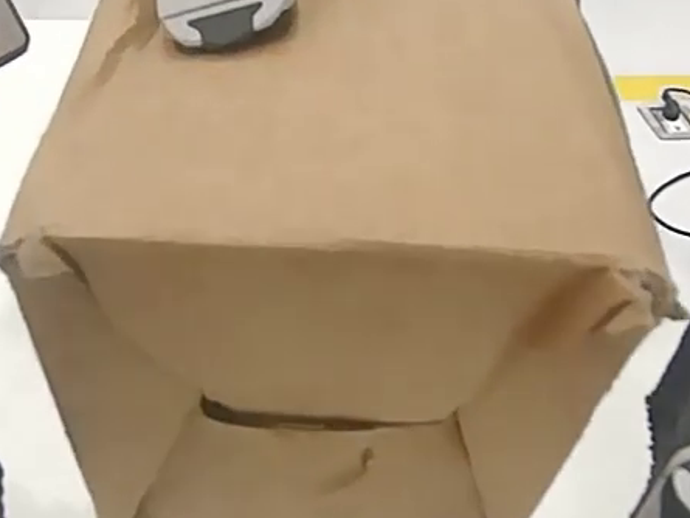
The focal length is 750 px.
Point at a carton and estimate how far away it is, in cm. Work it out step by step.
Position in the image: (312, 188)
Endpoints: (19, 304), (653, 225)
Size in the image = √((653 - 19)² + (304 - 225)²) = 639 px
Physical size ≈ 8.0 cm
Distance = focal length × physical size / size in the image = 750 × 8.0 / 639 = 9.4 cm
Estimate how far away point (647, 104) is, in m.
1.66
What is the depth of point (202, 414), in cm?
11.3
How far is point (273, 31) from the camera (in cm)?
11.3
